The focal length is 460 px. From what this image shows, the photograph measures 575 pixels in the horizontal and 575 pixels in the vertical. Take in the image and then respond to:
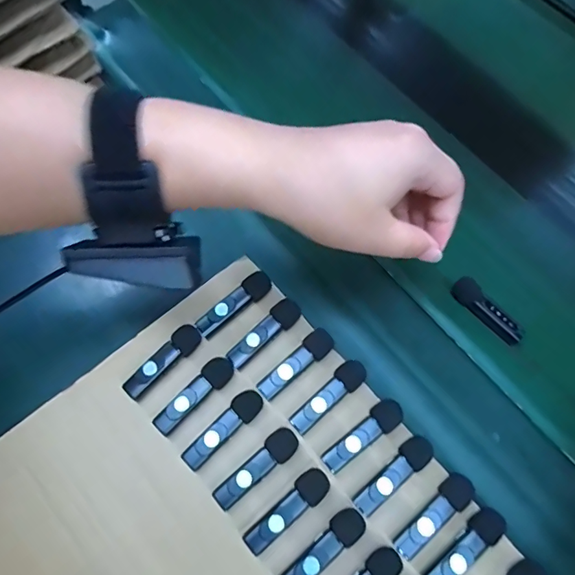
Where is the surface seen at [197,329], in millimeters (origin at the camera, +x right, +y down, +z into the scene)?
(-66, 31, 334)

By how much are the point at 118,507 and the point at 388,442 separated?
196 mm

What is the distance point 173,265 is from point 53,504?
0.195 meters

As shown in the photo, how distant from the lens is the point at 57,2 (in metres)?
0.341

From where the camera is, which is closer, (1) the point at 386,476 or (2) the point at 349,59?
(1) the point at 386,476

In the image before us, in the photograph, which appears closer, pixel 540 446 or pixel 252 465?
pixel 252 465

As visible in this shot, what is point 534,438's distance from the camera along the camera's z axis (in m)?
0.338

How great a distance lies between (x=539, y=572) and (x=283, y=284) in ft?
0.848

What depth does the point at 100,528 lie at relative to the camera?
319mm

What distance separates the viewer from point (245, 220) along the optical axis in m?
0.347

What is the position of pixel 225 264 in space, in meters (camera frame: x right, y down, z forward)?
(-0.049, -0.018, 0.361)

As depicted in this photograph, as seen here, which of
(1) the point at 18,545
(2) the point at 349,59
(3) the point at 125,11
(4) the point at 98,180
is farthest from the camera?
(2) the point at 349,59

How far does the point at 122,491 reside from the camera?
0.325m

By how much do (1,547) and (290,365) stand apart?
21.9 centimetres

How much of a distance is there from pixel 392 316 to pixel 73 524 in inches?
10.90

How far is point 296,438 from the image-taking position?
31.2 centimetres

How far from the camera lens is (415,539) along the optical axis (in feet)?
0.955

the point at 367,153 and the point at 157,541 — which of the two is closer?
the point at 367,153

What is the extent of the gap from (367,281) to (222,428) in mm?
163

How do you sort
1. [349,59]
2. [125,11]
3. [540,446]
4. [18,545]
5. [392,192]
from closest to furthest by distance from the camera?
[392,192], [18,545], [540,446], [125,11], [349,59]

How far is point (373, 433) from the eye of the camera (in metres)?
0.313

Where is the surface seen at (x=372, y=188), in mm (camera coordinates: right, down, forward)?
(41, -48, 223)

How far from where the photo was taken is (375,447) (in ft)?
1.051
